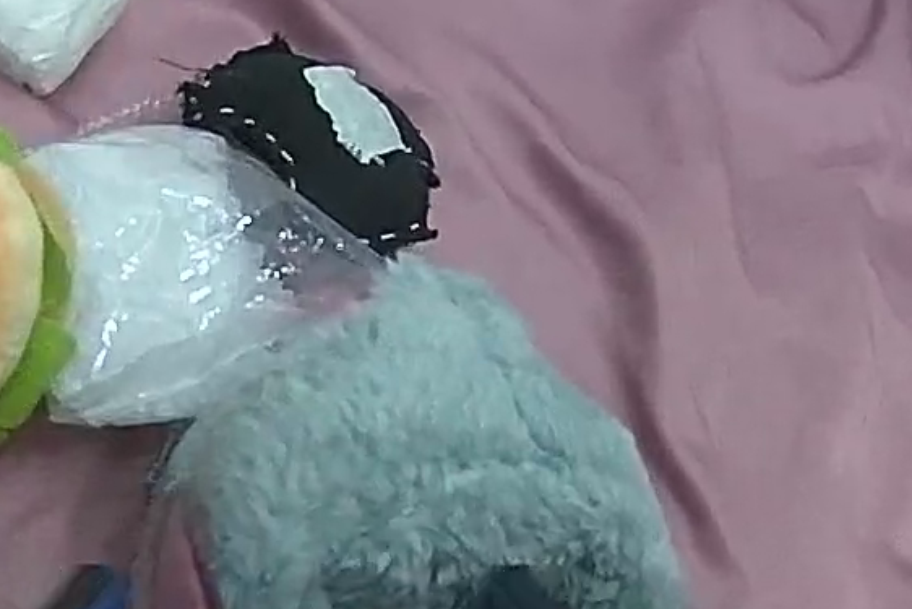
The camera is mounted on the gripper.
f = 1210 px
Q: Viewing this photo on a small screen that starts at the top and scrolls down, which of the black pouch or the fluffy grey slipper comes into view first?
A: The black pouch
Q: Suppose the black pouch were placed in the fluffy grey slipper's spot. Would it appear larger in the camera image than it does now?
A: Yes
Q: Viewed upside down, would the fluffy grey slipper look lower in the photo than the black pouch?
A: No
